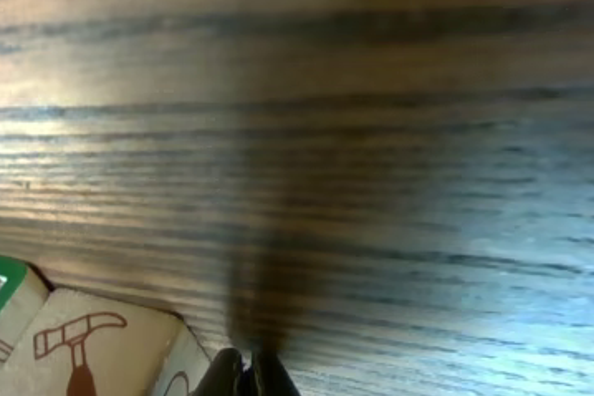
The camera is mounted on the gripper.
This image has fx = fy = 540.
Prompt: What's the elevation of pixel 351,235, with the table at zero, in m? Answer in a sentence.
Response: It's 0.000 m up.

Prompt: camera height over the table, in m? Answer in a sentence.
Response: It's 0.037 m up.

